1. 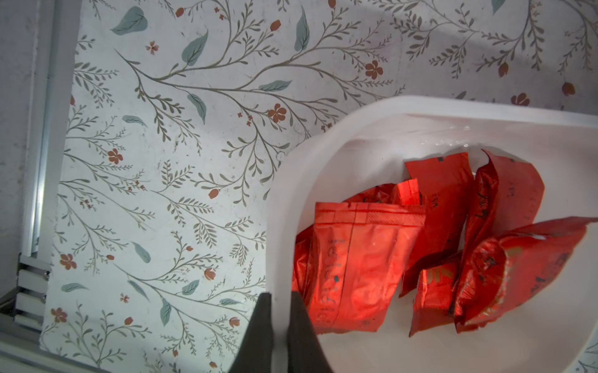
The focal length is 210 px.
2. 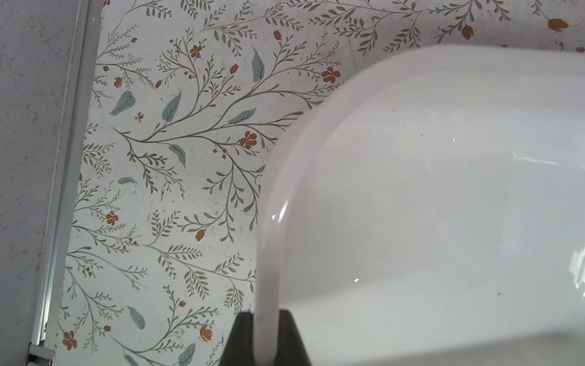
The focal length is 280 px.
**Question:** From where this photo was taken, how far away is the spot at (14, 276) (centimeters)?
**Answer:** 31.7 cm

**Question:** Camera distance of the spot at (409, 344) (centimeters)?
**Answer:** 16.6 cm

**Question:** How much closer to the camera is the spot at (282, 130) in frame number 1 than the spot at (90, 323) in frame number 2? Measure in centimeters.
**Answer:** 8.3 cm

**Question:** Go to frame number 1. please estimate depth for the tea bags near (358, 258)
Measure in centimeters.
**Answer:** 11.7 cm

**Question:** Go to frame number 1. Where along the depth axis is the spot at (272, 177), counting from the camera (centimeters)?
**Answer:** 20.4 cm

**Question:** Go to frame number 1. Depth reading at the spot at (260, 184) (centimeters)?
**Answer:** 20.5 cm

